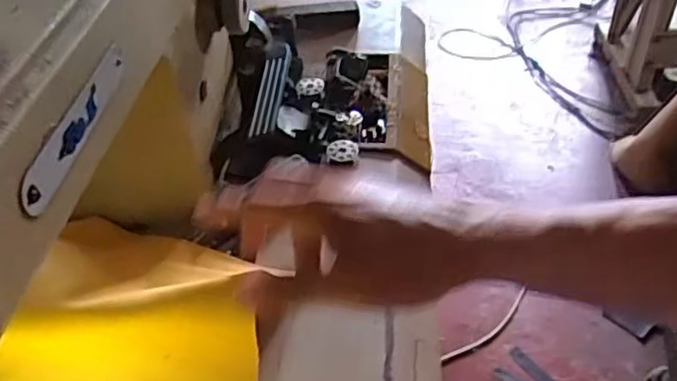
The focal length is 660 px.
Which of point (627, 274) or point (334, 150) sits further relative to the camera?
point (334, 150)

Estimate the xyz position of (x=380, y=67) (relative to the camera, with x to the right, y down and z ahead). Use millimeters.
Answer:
(40, -118, 635)

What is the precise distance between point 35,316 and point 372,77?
0.360m

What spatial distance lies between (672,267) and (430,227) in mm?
156

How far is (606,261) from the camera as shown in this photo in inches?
14.66

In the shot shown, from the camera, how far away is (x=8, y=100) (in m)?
0.243

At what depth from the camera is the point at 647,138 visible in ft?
4.951

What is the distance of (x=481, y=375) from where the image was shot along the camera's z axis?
1249 mm

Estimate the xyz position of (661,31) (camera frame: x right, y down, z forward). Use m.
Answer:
(0.839, -0.415, 1.748)

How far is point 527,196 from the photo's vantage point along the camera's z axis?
165.3cm

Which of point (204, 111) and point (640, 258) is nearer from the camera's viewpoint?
point (640, 258)

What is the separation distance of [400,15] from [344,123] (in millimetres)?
193

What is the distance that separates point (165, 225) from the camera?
491 millimetres

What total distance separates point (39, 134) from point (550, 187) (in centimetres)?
156.1

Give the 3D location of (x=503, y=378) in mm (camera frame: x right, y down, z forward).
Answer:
(303, 346, 1245)

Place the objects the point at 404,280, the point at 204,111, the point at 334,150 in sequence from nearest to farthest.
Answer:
the point at 404,280 → the point at 204,111 → the point at 334,150

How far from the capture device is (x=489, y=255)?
0.344 metres

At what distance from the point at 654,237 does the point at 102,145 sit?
12.00 inches

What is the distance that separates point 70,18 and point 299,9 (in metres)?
0.420

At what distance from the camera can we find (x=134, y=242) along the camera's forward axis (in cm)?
46.4

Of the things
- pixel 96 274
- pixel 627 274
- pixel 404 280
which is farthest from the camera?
pixel 96 274

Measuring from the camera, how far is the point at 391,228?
0.339 m
